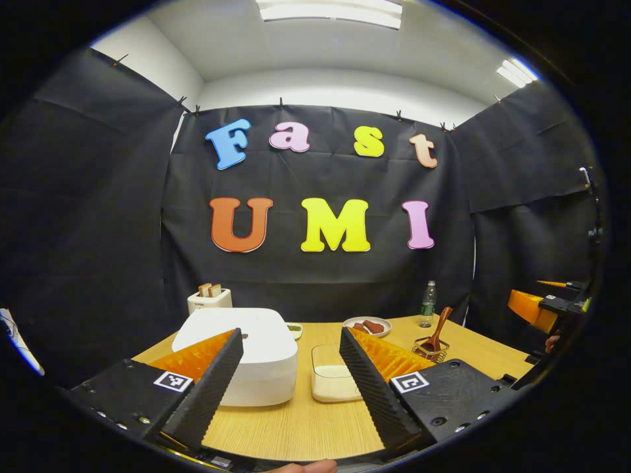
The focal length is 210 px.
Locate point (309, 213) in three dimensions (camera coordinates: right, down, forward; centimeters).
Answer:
(-3.0, -12.5, 101.3)

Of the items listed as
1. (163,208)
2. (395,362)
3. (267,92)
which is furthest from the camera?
(267,92)

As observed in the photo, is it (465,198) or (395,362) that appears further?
(465,198)

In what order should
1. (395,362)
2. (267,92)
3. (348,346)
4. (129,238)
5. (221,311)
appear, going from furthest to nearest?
(267,92) > (129,238) > (221,311) > (348,346) > (395,362)

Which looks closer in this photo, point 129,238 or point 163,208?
point 129,238

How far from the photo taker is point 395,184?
42.13 inches

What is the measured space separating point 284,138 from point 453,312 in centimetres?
153.8

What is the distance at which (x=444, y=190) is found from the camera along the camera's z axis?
1071 millimetres

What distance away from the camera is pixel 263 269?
3.095 feet

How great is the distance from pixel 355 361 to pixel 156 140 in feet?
4.02

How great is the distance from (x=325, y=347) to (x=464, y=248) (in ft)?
3.51

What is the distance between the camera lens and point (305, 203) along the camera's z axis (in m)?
1.02

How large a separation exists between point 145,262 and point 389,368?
1.03 m

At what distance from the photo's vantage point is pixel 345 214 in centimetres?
103.3

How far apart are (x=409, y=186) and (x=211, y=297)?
1.14 meters

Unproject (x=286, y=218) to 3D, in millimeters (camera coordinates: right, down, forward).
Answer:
(-140, -99, 996)

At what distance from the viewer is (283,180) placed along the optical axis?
3.329ft

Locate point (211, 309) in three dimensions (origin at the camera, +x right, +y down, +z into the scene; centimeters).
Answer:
(-26.0, 21.2, 45.4)

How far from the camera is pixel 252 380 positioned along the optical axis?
240mm

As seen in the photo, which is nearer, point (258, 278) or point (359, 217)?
point (258, 278)

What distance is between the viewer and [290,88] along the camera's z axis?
1.05 m

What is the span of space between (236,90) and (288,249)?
125.2 centimetres

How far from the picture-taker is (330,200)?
3.393 ft
